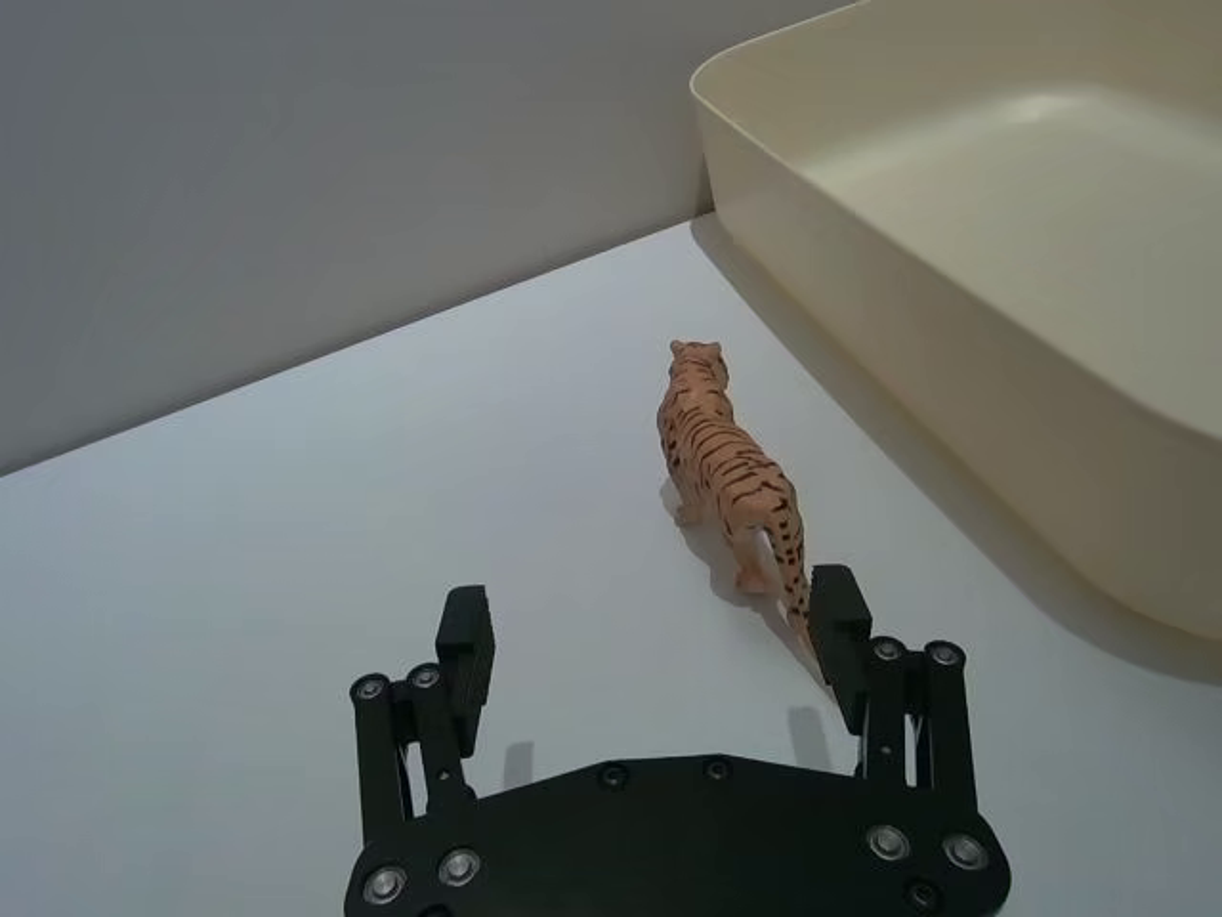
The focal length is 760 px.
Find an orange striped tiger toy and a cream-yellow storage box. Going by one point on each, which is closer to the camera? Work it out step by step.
Orange striped tiger toy: at (726, 480), depth ~ 21.8 cm
Cream-yellow storage box: at (917, 344), depth ~ 24.3 cm
Depths: 21.8 < 24.3
Closer: orange striped tiger toy
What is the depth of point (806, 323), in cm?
34.1
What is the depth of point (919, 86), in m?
0.415
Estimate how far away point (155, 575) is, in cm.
30.3
